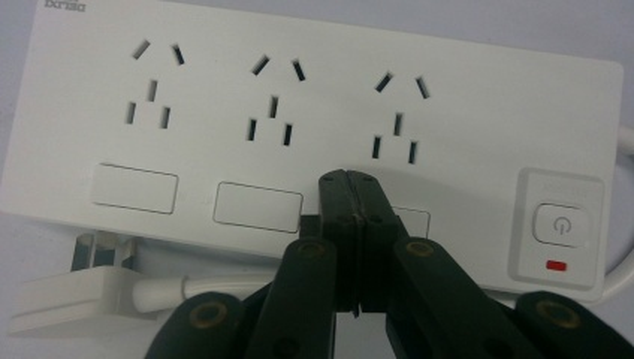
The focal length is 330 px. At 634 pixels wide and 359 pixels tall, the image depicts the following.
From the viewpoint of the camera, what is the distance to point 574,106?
4.41 inches

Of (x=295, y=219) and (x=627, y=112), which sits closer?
(x=295, y=219)

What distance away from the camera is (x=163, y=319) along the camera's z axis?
13.5cm

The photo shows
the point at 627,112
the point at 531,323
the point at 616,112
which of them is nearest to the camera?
the point at 531,323

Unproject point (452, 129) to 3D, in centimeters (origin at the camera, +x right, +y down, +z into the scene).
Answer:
(4.7, -1.7, 11.3)

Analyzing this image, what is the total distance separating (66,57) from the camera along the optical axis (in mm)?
118

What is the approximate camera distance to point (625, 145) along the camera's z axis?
12.5 centimetres

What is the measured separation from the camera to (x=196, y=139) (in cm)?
11.5

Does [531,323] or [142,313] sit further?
[142,313]

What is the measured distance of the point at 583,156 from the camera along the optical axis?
11.1cm

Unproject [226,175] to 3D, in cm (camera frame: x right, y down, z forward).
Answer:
(-3.1, -0.1, 11.4)

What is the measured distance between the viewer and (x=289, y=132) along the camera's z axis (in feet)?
0.376

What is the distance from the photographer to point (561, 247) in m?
0.108

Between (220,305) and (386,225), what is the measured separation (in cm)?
3.8

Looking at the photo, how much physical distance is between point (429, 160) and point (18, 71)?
179mm

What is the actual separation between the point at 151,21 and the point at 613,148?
0.556ft

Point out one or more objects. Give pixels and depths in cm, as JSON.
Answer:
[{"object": "power button", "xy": [559, 223], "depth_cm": 10.8}, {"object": "power strip", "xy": [314, 112], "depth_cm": 11.4}, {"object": "plug", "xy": [68, 292], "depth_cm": 10.4}]

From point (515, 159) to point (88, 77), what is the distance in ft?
0.506
